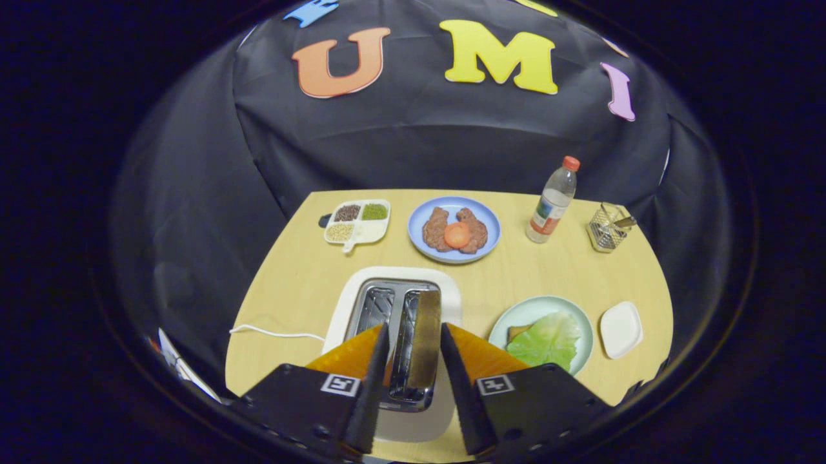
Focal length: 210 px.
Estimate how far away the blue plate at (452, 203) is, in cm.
48.2
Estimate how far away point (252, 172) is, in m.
0.54
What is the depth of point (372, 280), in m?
0.20
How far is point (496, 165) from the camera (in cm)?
62.5
